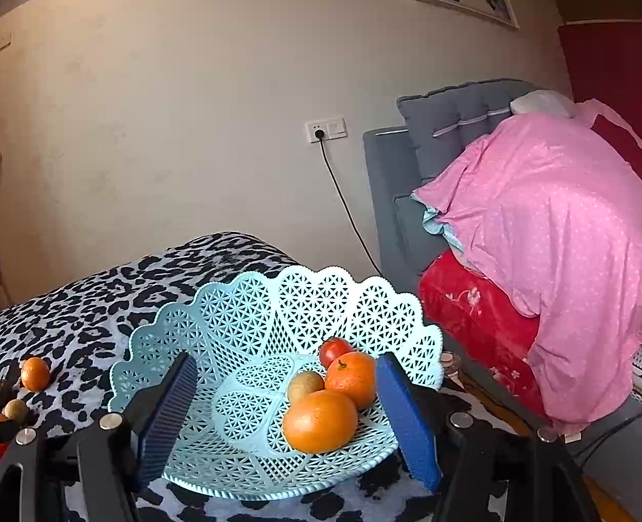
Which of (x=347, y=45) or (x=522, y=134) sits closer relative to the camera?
(x=522, y=134)

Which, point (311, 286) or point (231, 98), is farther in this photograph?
point (231, 98)

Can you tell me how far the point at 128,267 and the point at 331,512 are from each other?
55.4cm

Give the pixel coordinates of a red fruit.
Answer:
(334, 350)

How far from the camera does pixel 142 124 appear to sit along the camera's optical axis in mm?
969

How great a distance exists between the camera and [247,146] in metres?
1.151

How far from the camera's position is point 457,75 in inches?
56.73

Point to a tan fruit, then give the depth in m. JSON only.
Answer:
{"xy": [305, 384], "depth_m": 0.194}

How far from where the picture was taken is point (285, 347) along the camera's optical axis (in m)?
0.267

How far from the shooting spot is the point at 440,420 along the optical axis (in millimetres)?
76

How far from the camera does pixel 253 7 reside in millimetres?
983

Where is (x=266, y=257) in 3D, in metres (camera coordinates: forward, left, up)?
(0.468, 0.081, 0.005)

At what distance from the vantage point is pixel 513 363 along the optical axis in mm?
792

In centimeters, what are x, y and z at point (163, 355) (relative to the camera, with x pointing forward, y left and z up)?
(21.6, 12.1, -7.3)

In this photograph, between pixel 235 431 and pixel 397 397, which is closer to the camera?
pixel 397 397

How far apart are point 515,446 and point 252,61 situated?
4.413 ft

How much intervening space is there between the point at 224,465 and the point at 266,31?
4.586 ft

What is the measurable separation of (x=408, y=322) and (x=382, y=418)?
72 millimetres

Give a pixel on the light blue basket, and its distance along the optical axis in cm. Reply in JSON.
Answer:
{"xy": [339, 294], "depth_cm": 27.4}

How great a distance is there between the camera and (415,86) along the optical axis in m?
1.362
